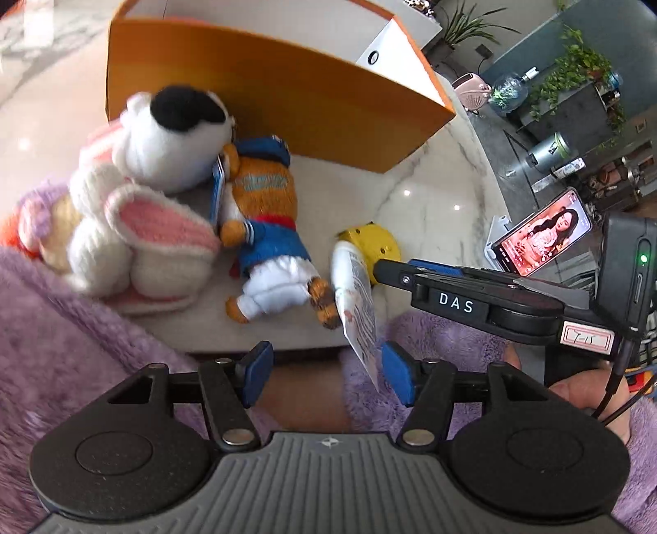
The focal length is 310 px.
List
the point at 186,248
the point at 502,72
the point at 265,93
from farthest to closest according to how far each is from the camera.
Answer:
the point at 502,72
the point at 265,93
the point at 186,248

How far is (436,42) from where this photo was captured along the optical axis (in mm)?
1472

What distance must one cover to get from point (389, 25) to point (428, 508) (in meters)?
0.452

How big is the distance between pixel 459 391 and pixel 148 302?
0.501ft

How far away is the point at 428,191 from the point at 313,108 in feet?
0.667

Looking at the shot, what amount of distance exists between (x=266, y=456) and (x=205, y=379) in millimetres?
39

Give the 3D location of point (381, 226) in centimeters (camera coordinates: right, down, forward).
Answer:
(4.7, -4.4, 27.2)

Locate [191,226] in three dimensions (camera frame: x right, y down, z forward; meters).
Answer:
(-0.069, -0.025, 0.143)

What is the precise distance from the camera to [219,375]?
0.285ft

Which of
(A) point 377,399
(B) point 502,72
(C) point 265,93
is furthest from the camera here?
(B) point 502,72

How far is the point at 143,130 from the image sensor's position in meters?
0.126

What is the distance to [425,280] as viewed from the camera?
18.8cm

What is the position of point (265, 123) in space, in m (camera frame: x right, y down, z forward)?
(-0.049, -0.116, 0.210)

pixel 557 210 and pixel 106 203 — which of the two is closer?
pixel 106 203

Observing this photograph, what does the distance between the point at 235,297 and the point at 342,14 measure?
1.172 feet

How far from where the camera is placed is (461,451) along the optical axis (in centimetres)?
5.2

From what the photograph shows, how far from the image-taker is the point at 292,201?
0.609ft

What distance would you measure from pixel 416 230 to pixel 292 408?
8.63 inches

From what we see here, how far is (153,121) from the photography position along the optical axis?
0.405ft

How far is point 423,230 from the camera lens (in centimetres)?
32.4

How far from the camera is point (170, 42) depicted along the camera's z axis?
0.122m

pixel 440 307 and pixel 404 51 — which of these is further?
pixel 404 51

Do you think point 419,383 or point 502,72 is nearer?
point 419,383
